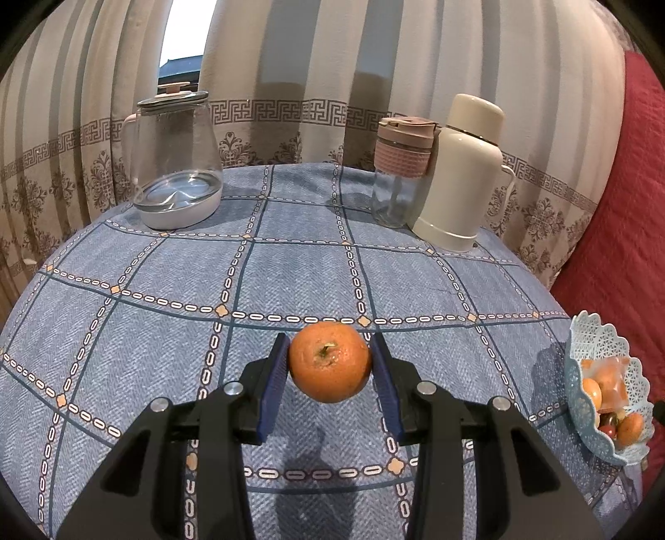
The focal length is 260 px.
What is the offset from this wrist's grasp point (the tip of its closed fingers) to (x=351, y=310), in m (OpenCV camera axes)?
(0.021, 0.000, 0.105)

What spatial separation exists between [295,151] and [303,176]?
10.8 cm

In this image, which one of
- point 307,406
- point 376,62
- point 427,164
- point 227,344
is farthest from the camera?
point 376,62

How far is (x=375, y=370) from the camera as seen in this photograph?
103 mm

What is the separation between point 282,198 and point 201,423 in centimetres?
39.9

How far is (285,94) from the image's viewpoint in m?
0.427

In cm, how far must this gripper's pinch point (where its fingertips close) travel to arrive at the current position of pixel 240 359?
8.8

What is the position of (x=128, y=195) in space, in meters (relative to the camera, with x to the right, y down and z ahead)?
(-0.458, -0.178, 0.428)

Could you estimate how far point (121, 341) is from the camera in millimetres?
157

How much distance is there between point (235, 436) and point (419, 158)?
1.216 feet

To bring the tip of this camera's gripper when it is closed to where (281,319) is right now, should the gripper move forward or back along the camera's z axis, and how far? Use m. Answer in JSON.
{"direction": "forward", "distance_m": 0.086}

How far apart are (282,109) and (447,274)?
0.449 metres

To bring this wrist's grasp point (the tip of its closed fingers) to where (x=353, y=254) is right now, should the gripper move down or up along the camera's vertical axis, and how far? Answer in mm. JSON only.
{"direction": "up", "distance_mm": 59}

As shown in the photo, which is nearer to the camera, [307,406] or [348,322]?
[307,406]

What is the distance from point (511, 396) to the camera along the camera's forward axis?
0.168 meters

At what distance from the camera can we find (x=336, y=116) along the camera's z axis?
1.305 feet

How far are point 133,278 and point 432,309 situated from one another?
320 mm

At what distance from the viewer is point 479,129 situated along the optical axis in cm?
27.7

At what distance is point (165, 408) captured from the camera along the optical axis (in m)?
0.062

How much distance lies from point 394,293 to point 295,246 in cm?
13.0

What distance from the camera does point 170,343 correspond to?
0.173 m

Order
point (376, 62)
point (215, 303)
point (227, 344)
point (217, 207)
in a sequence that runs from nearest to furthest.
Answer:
point (227, 344) → point (215, 303) → point (217, 207) → point (376, 62)

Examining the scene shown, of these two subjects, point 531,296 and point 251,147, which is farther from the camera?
point 251,147

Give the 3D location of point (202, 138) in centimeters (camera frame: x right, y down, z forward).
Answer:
(-18.5, -19.6, 30.0)

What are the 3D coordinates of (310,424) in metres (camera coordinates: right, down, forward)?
(-0.013, 0.099, 0.146)

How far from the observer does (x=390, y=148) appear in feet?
1.058

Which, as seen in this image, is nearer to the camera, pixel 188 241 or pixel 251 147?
pixel 188 241
